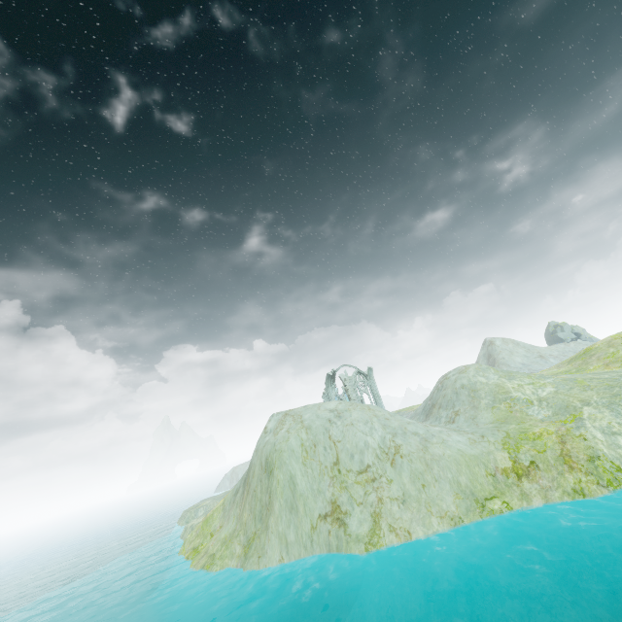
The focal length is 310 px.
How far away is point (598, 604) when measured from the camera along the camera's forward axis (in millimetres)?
11844

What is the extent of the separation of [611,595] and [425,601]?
275 inches

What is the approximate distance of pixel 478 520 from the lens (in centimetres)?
1611

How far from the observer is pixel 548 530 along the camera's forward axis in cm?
1465

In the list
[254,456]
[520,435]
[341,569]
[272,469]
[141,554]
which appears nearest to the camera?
[341,569]

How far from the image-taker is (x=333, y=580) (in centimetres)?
1708

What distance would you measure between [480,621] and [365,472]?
8.75m

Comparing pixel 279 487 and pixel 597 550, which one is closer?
pixel 597 550

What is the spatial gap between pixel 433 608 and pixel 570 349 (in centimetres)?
6967

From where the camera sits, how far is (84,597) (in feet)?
106

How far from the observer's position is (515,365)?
61.3 meters

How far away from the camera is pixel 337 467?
20.9 m

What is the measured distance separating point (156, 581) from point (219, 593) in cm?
1641

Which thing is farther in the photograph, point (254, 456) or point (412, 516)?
point (254, 456)

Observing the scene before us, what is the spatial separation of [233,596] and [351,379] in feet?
116

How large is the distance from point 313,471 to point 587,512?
1437cm

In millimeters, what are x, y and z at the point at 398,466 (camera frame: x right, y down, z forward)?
(5568, 9875, 19688)

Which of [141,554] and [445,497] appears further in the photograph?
[141,554]

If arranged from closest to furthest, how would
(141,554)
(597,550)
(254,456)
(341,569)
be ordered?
(597,550) → (341,569) → (254,456) → (141,554)

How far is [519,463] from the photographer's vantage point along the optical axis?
702 inches

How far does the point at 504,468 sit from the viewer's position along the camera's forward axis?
1781 centimetres

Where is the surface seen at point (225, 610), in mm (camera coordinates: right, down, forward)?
(-4802, 16931, 17562)

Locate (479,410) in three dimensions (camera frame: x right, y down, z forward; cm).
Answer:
(1292, 763, 2383)
